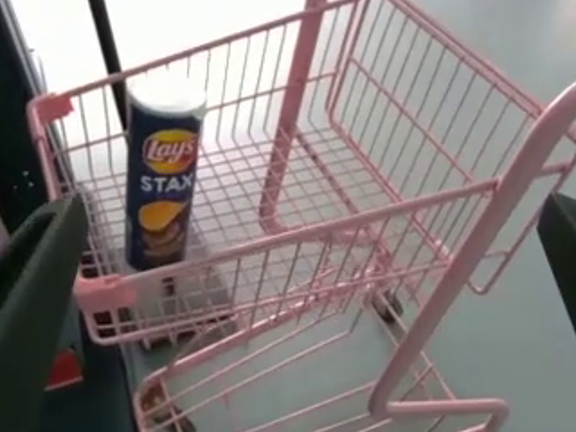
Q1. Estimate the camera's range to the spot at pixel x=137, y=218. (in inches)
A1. 22

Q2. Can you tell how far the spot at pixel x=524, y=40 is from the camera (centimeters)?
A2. 245

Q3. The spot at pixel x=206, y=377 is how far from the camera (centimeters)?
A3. 122

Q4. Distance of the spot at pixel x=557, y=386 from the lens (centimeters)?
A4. 131

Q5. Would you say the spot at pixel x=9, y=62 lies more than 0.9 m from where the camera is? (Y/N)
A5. N.

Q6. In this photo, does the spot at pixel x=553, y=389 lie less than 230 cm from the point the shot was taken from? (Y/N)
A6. Y.

